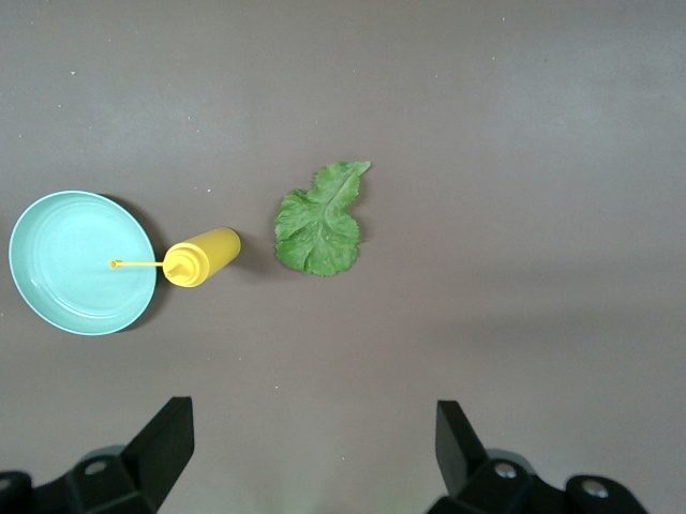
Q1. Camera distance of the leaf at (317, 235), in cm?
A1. Roughly 55.0 centimetres from the viewpoint.

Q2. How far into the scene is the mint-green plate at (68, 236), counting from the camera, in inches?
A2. It's roughly 22.2 inches from the lens.

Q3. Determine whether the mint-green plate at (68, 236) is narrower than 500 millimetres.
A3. Yes

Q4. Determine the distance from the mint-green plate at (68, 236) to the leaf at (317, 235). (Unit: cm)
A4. roughly 34.3 centimetres

